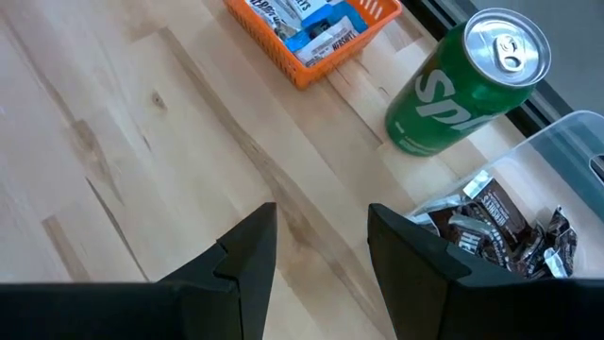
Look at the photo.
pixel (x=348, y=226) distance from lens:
0.26 meters
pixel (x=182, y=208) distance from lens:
0.26 meters
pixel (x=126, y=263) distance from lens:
0.24 meters
